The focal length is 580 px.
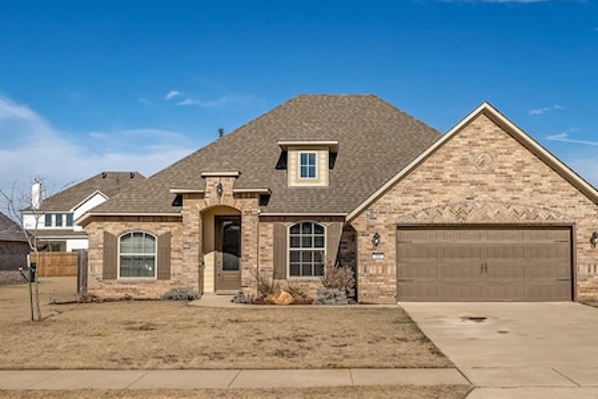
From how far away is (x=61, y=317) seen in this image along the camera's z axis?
1649 cm

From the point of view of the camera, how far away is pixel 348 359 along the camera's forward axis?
9.91 metres

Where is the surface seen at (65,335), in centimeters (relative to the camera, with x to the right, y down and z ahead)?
(-505, 297, 1308)

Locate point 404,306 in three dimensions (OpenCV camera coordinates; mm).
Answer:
(3305, 3362, 18078)

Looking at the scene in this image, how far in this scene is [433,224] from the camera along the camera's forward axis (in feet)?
62.0

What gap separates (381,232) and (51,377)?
11.9 meters

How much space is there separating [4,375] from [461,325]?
965 centimetres

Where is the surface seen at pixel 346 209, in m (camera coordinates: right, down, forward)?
(1.74, 0.36, 20.88)

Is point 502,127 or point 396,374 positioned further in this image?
point 502,127

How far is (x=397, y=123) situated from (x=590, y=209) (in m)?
9.25

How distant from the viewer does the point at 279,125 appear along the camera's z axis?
82.4ft

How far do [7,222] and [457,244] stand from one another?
89.1 feet

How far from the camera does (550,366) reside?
924 centimetres

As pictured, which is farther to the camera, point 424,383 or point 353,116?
point 353,116

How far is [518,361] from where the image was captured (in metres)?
9.69

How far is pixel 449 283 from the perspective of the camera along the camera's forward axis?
742 inches

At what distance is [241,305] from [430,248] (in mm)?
6437

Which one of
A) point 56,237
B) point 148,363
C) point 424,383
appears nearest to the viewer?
point 424,383

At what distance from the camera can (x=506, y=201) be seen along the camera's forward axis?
18.7 meters

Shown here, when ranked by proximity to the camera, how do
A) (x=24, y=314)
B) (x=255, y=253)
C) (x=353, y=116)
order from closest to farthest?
(x=24, y=314) → (x=255, y=253) → (x=353, y=116)

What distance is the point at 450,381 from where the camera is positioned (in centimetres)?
833

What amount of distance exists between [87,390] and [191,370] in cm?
166
